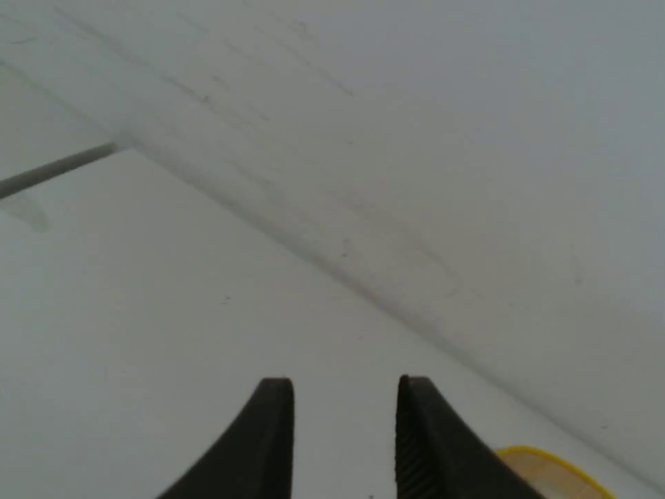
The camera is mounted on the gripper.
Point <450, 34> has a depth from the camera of 590 millimeters.
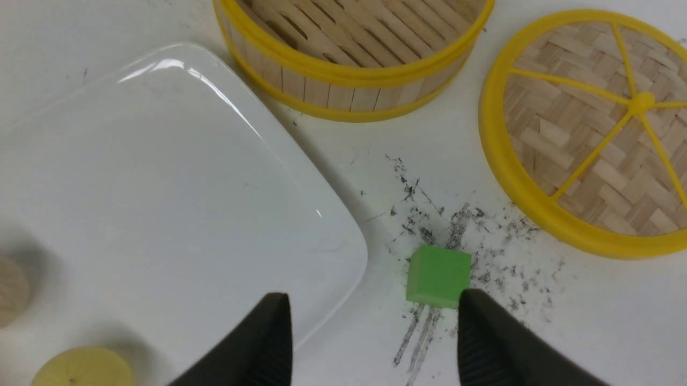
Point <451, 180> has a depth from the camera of 390 millimeters.
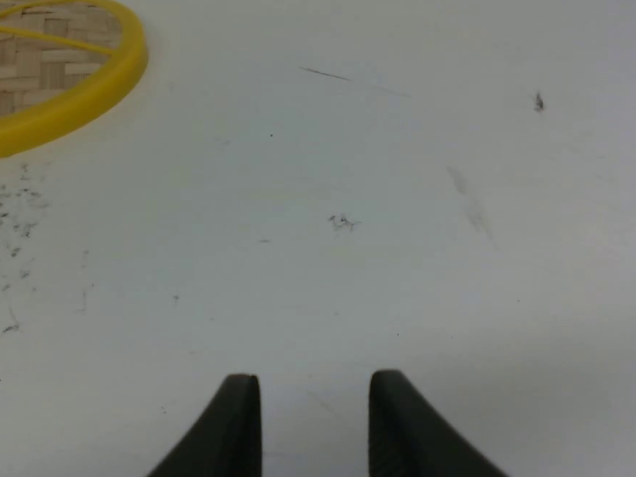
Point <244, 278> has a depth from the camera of 307 millimeters.
